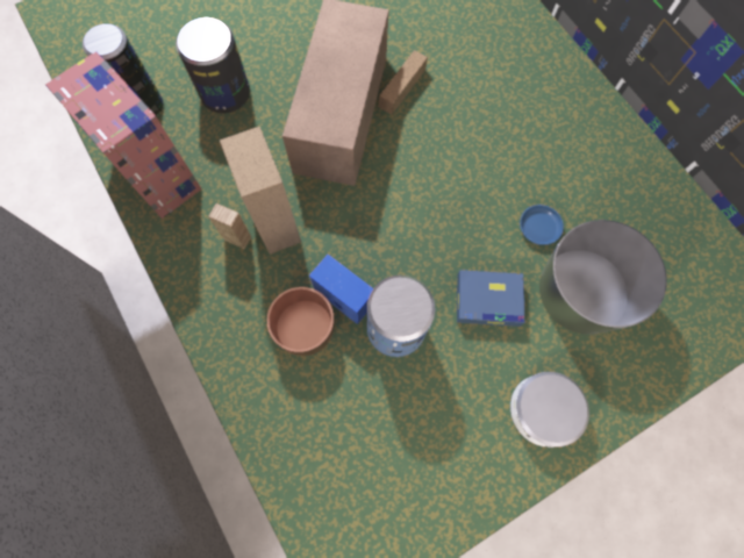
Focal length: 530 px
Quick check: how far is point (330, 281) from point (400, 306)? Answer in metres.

0.102

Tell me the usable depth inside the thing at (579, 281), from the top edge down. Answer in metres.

0.078

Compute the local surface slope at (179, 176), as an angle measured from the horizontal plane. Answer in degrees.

90

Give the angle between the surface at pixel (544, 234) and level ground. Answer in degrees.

1

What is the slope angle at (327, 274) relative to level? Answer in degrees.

0

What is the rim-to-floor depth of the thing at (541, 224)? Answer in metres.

0.009

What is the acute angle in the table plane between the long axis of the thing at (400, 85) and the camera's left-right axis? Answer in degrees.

57

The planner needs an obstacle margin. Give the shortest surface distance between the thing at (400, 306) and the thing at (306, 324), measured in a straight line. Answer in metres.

0.040

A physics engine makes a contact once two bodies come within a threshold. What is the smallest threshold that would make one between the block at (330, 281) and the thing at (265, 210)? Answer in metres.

0.057

